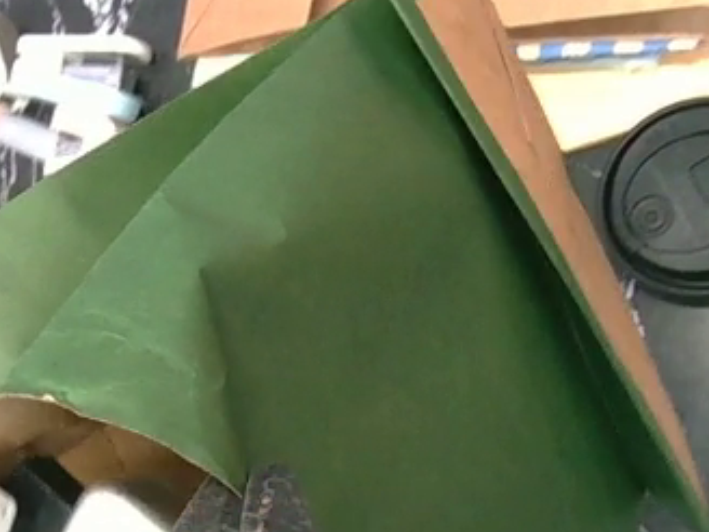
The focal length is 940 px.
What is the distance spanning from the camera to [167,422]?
0.425 ft

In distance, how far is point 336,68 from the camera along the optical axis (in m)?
0.197

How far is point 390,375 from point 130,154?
0.070 metres

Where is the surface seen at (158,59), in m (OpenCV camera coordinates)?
(-0.128, -0.132, 0.617)

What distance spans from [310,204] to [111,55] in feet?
1.543

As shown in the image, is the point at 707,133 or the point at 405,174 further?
the point at 707,133

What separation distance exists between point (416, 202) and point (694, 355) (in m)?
0.277

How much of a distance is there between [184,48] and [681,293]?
0.315 meters

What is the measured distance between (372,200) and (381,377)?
3.7cm

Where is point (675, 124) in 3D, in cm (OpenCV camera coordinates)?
(13.8, -6.0, 42.3)

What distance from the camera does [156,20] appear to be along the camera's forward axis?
0.623m

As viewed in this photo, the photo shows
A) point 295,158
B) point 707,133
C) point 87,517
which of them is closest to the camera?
point 87,517

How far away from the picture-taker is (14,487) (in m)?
0.153

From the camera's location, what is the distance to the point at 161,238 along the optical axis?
0.146 metres

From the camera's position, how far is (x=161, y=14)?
2.038 feet

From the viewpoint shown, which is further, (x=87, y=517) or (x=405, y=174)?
(x=405, y=174)

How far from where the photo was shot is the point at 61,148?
2.031 ft

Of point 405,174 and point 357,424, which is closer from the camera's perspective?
point 357,424

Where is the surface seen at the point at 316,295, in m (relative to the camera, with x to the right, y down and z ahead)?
(-0.007, 0.006, 0.177)

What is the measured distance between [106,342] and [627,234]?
0.330 m

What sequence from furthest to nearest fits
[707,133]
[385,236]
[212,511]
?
1. [707,133]
2. [385,236]
3. [212,511]

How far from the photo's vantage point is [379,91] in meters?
0.205

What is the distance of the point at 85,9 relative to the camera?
2.145ft
